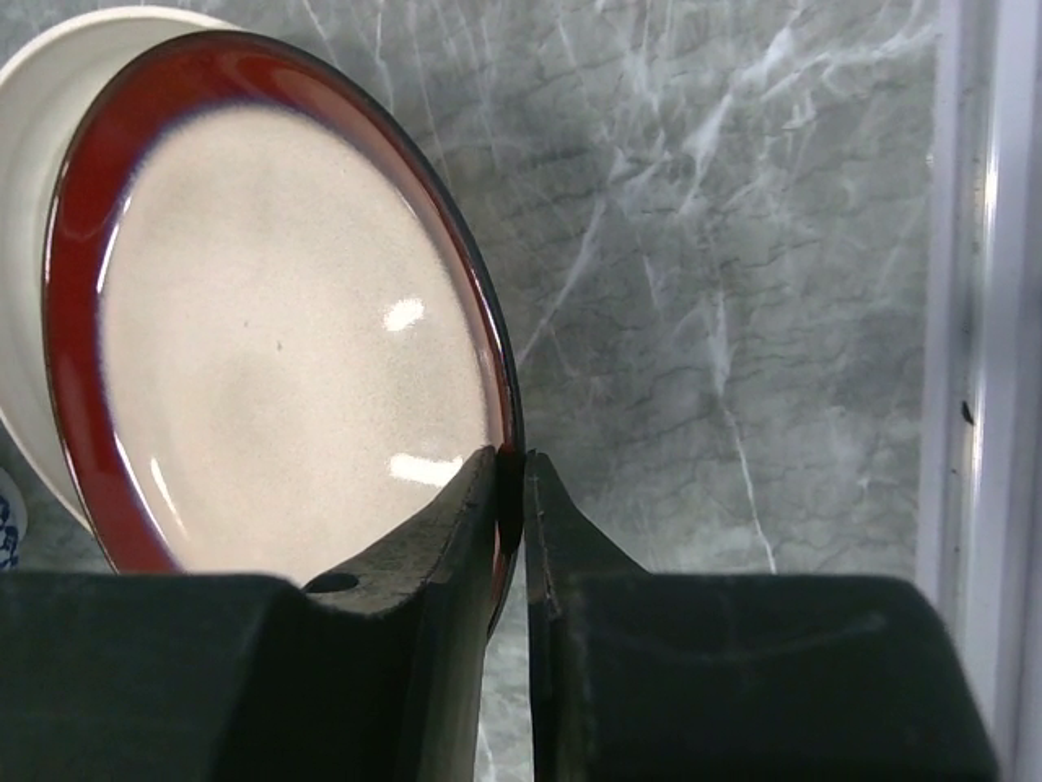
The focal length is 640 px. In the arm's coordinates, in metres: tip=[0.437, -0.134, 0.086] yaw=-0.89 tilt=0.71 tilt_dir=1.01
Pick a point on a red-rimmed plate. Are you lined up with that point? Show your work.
Red-rimmed plate: pixel (280, 365)
Where the gripper would land if lowered vertically: (510, 467)
Gap right in the image: about -0.088 m
Gap up in the image: about 0.013 m
Image right, in the arm's axes = (cos(yaw), sin(yaw)) = (cos(-0.89), sin(-0.89)) = (0.629, -0.777)
Image up, in the arm's axes = (-sin(yaw), cos(yaw)) = (0.777, 0.629)
Move = gap right * image right + gap up * image up = -0.088 * (0.629, -0.777) + 0.013 * (0.777, 0.629) = (-0.045, 0.077) m
Goal = tip + move = (0.437, -0.134) + (-0.045, 0.077) = (0.392, -0.057) m
Distance to move = sqrt((-0.045)^2 + 0.077^2) = 0.089 m
Lined up (within 0.02 m)? 0.089 >= 0.02, so no
